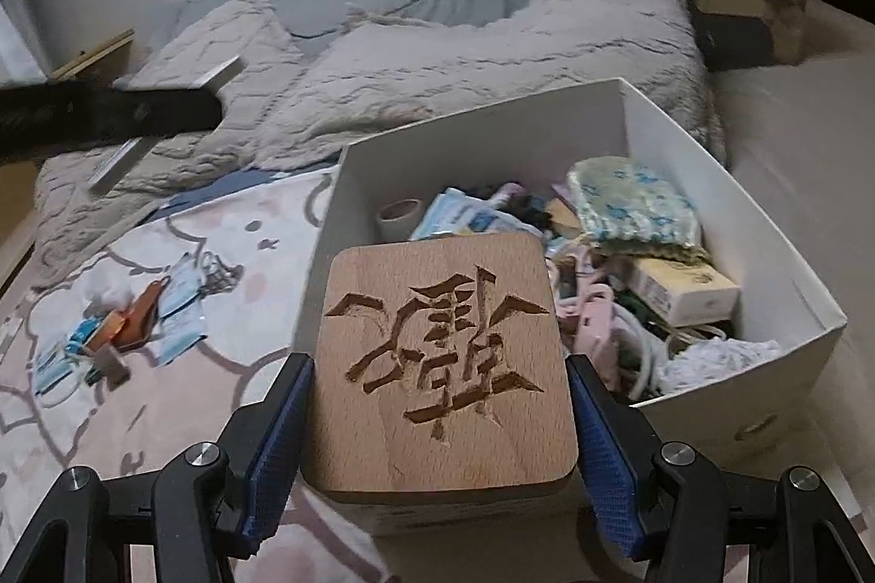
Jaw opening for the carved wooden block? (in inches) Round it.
2 in

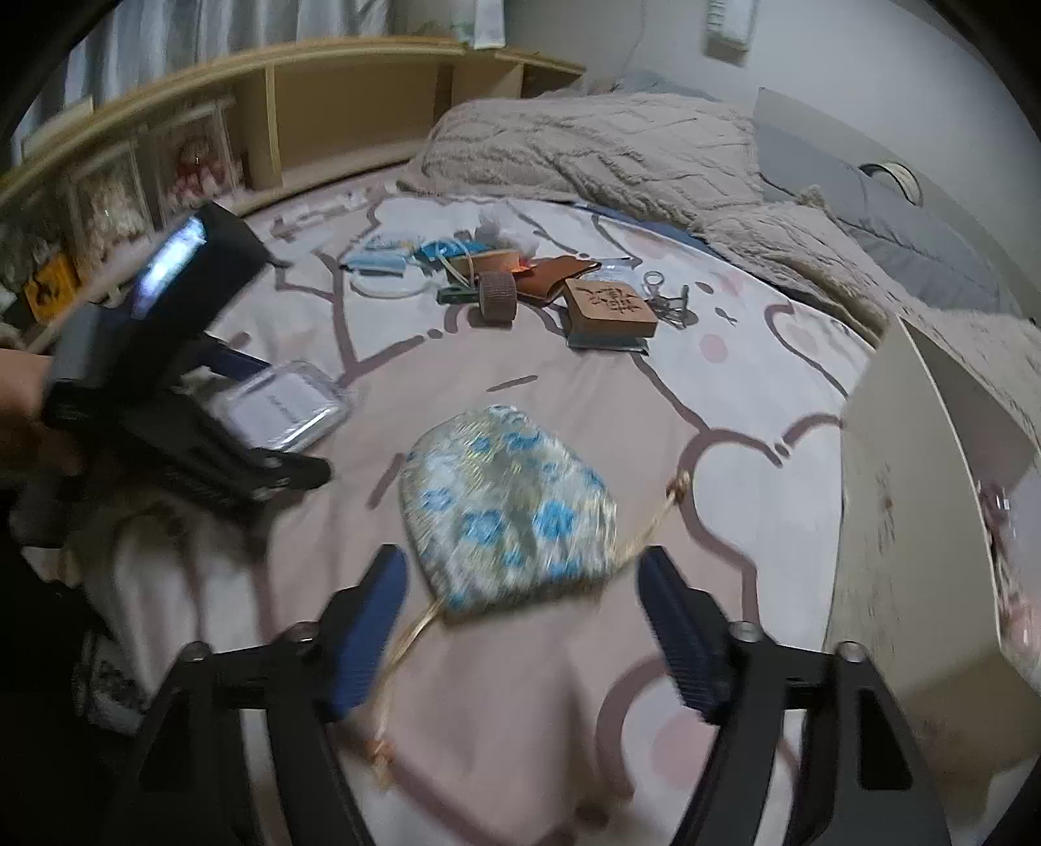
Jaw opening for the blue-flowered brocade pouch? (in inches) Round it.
4 in

